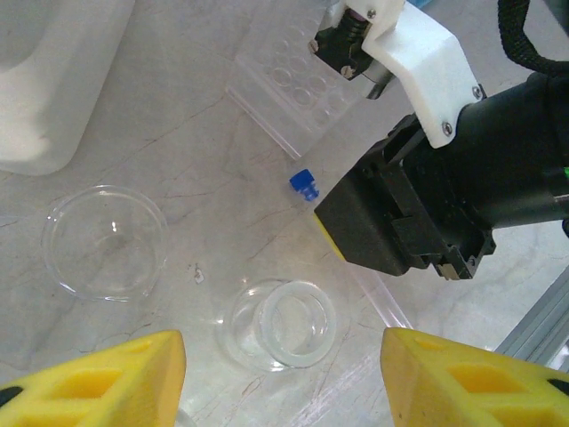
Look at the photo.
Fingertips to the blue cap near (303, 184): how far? approx. 16.0 centimeters
